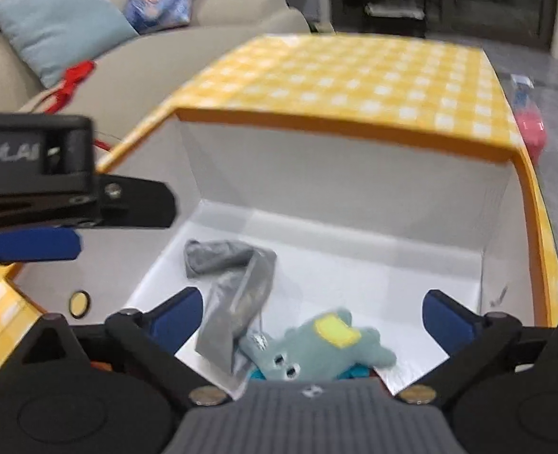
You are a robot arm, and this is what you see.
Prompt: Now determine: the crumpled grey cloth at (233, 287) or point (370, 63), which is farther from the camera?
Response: point (370, 63)

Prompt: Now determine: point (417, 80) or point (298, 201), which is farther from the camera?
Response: point (417, 80)

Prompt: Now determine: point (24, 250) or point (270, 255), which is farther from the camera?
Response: point (270, 255)

